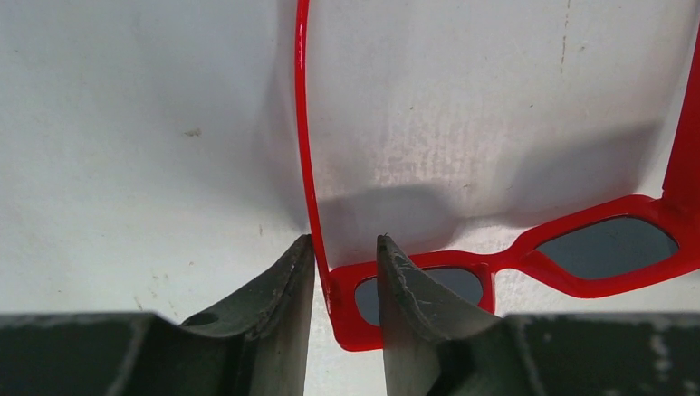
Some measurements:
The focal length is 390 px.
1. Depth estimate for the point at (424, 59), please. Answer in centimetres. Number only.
12.0
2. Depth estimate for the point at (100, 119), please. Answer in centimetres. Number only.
11.5
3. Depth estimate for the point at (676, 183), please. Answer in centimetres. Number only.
15.2
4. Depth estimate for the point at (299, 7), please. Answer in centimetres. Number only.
10.4
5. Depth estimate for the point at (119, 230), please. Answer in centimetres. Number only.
14.0
